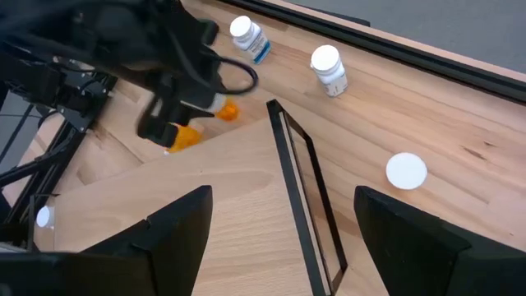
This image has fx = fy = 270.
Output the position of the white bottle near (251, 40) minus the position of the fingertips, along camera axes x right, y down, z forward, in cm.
(-2.7, -20.5, 35.0)
